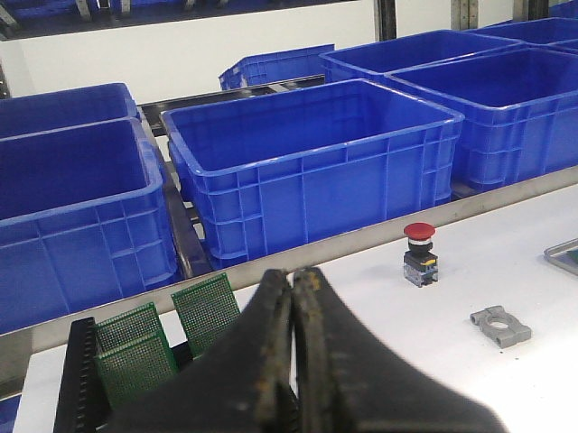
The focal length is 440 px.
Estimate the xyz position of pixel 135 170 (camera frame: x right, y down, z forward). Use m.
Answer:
(-0.279, -0.046, 0.805)

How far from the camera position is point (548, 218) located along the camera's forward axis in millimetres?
724

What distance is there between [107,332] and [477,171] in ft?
2.076

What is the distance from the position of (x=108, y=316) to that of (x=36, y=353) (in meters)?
0.090

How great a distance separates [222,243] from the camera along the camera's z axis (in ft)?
2.011

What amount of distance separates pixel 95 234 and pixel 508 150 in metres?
0.645

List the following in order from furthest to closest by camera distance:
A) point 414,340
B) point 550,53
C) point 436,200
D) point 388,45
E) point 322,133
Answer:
1. point 388,45
2. point 550,53
3. point 322,133
4. point 436,200
5. point 414,340

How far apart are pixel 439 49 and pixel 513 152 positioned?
2.514ft

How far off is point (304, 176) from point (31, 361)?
1.334 ft

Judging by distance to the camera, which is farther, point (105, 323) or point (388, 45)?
point (388, 45)

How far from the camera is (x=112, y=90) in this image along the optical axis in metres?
1.022

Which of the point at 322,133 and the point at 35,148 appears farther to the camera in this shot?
the point at 322,133

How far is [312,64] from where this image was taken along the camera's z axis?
1.833 m

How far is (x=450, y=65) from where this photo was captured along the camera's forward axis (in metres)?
1.022

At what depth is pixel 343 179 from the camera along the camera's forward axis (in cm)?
64.3

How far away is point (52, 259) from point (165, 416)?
0.539 meters

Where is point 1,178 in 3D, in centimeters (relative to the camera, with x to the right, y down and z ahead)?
(-48.8, -3.1, 75.5)

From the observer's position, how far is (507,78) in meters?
1.107

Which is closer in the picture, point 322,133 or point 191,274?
point 191,274

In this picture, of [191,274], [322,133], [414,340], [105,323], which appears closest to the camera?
[105,323]

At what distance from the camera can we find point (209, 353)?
7.5cm

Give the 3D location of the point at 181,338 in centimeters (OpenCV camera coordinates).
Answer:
(-13.3, 17.4, 54.3)

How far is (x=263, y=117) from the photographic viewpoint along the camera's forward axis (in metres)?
0.889
